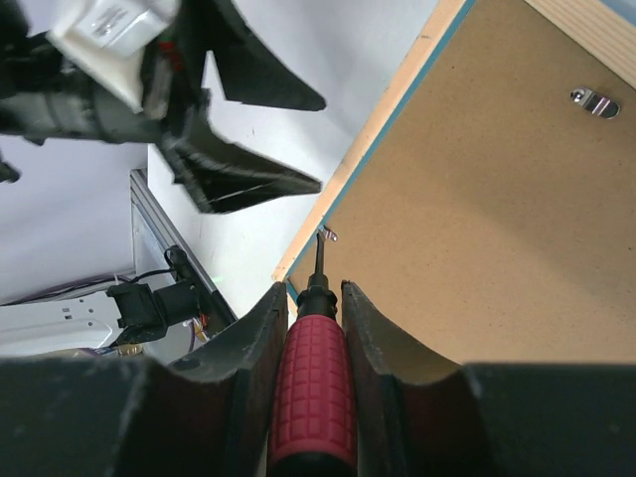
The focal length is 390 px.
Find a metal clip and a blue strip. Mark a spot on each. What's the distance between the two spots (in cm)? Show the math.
Metal clip: pixel (601, 106), depth ≈ 17.7 cm
Blue strip: pixel (409, 91), depth ≈ 24.8 cm
Gap across the image ≈ 8.0 cm
Depth gap = 24.8 - 17.7 = 7.1 cm
Straight-line distance = √(gap across the image² + depth gap²) = √(8.0² + 7.1²) = 10.7 cm
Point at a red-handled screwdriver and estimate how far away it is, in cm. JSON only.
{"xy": [312, 431], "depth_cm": 8.5}
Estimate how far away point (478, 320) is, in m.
0.255
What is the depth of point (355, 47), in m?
0.286
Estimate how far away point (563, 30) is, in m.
0.179
